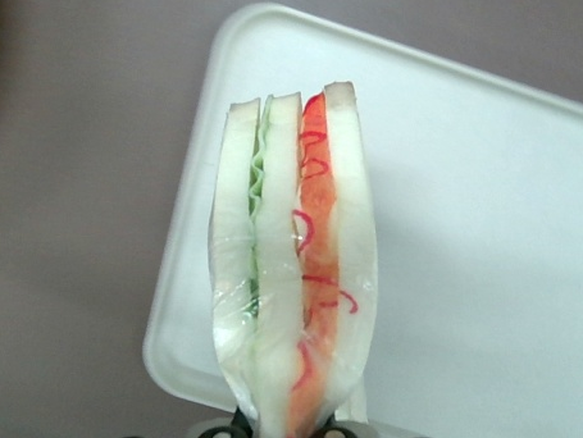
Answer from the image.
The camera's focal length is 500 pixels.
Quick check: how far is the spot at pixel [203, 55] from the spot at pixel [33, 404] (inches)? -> Approximately 11.1 inches
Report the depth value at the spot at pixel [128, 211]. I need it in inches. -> Approximately 13.4 inches
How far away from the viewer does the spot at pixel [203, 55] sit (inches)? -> Approximately 12.4 inches
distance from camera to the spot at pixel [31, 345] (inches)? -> Approximately 14.5 inches
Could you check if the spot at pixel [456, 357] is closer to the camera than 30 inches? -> Yes
